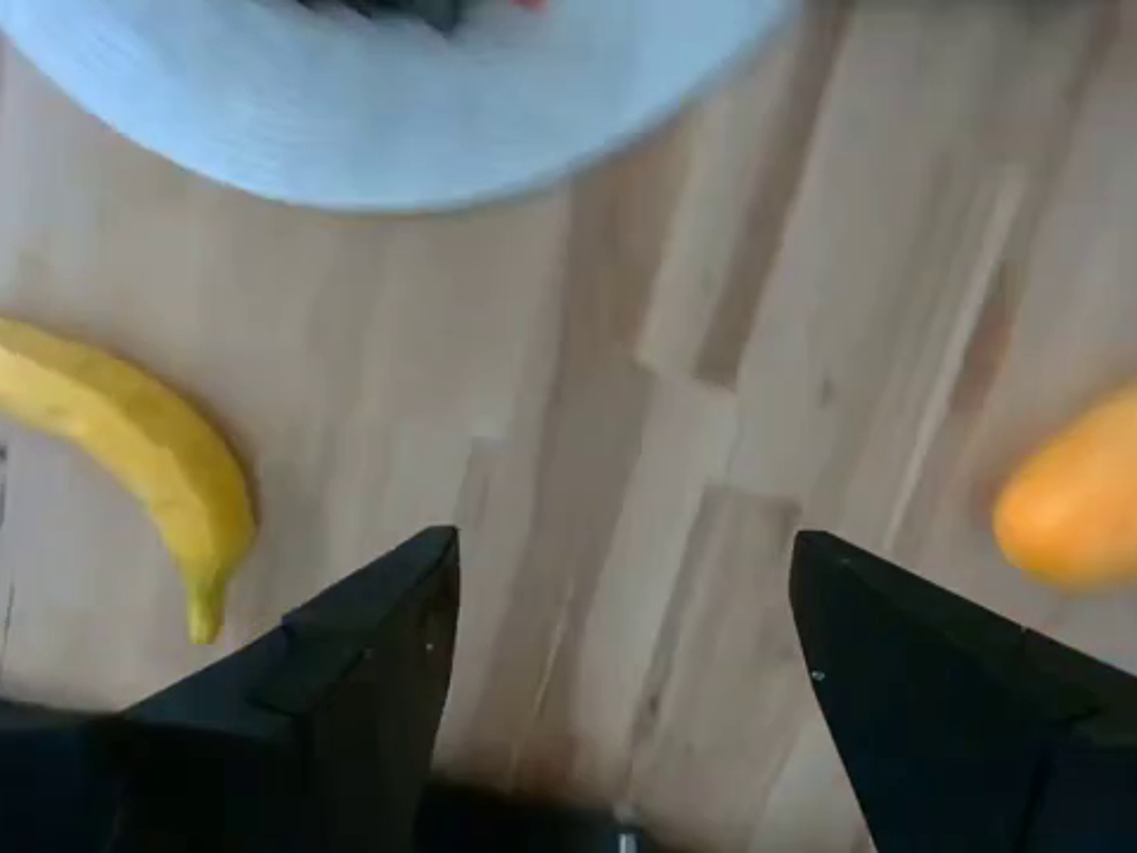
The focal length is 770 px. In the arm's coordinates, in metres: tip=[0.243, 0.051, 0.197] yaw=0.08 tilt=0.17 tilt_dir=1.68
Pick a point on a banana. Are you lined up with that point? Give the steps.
Banana: pixel (72, 413)
Spot straight below the gripper: (600, 386)
Offset right in the image ~ -0.200 m
Offset up in the image ~ -0.005 m
Image right, in the arm's axes = (cos(yaw), sin(yaw)) = (cos(0.08), sin(0.08)) = (0.997, 0.080)
Image up, in the arm's axes = (-sin(yaw), cos(yaw)) = (-0.080, 0.997)
Move = offset right * image right + offset up * image up = -0.200 * (0.997, 0.080) + (-0.005) * (-0.080, 0.997) = (-0.199, -0.021) m
New position = tip + move = (0.243, 0.051) + (-0.199, -0.021) = (0.044, 0.030) m
Distance to move = sqrt((-0.199)**2 + (-0.021)**2) = 0.200 m
Lined up (within 0.02 m)? 0.200 >= 0.02, so no
